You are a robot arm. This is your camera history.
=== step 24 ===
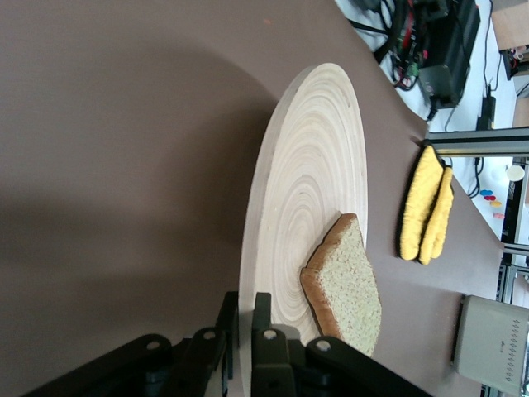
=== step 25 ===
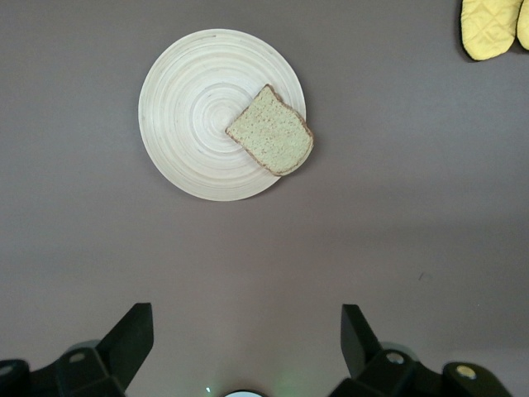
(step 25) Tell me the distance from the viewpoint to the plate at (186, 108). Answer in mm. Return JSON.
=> {"answer_mm": 595}
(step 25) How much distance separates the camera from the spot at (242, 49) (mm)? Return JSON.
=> {"answer_mm": 566}
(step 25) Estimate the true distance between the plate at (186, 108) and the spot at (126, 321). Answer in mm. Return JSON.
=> {"answer_mm": 524}
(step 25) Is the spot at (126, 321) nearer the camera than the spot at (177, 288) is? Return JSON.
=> {"answer": true}
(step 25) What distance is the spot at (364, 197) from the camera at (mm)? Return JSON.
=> {"answer_mm": 631}
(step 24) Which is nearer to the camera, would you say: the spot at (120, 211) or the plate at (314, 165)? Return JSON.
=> {"answer": "spot at (120, 211)"}
